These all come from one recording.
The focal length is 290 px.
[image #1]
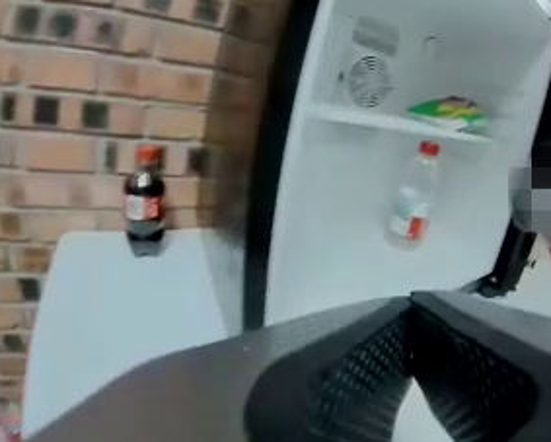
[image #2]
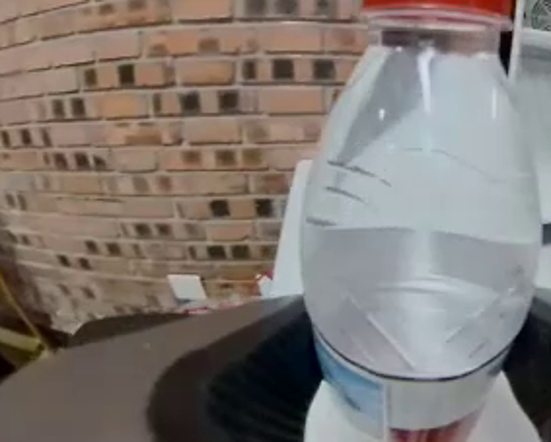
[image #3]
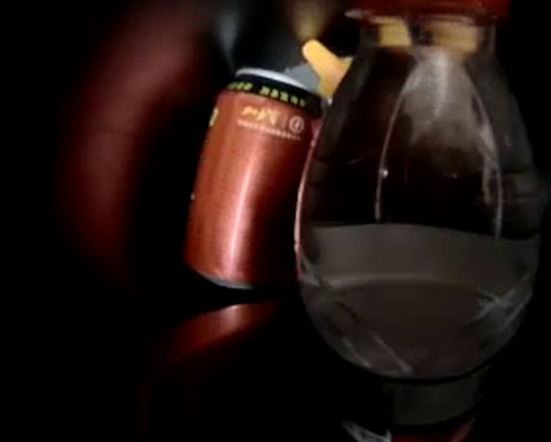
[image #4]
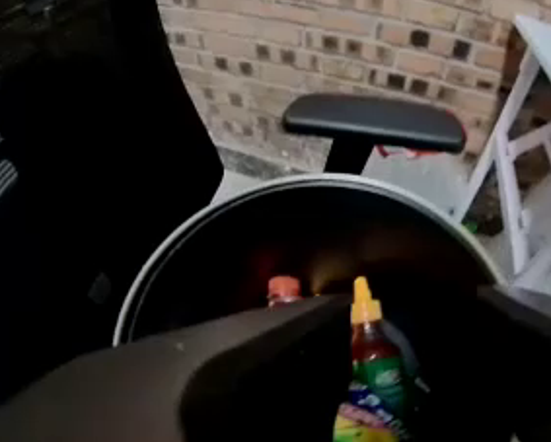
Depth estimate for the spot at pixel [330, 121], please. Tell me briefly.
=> The spot at pixel [330, 121] sits 13.7 inches from the camera.
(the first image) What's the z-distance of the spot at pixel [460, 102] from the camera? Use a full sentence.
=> The distance from the camera to the spot at pixel [460, 102] comes out to 14.1 inches.
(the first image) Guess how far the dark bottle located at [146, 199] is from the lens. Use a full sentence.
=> The camera is separated from the dark bottle located at [146, 199] by 16.6 inches.
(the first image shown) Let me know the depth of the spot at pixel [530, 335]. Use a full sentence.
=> Relative to the camera, the spot at pixel [530, 335] sits at a depth of 2.3 inches.
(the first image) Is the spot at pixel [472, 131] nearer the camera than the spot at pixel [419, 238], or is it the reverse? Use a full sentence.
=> From the camera's viewpoint, the closer of the spot at pixel [472, 131] and the spot at pixel [419, 238] is the spot at pixel [472, 131].
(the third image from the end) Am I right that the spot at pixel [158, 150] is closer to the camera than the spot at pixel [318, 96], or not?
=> no
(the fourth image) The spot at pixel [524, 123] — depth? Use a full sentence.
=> The range from the camera to the spot at pixel [524, 123] is 20.6 inches.
